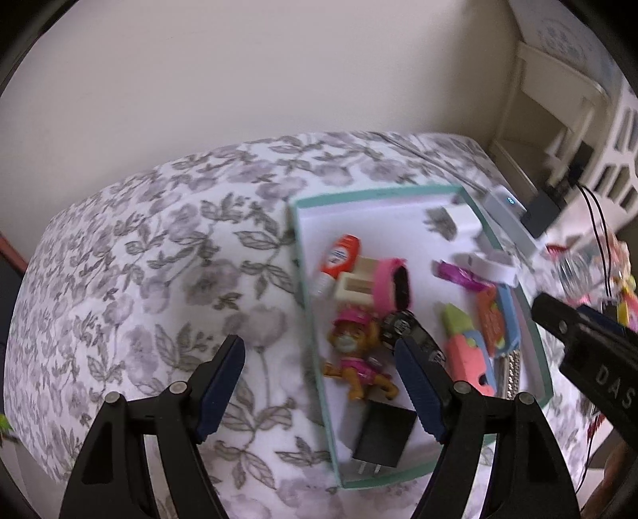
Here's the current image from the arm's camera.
**Which is the closer of the two, pixel (497,183) or pixel (494,313)?**
pixel (494,313)

**Depth of pixel (255,71) from the viewer in cm?**
31.0 centimeters

**Looking at this photo, what's the depth of pixel (430,148) in cm?**
37.5 centimeters

**In this picture, how far from the camera is pixel (379,442) in cm?**
15.0 centimeters

**Pixel (255,71) to pixel (497,183), how far in cm?**
47.0 centimeters

**What depth does the camera see pixel (300,196) at in cm?**
31.7 centimeters

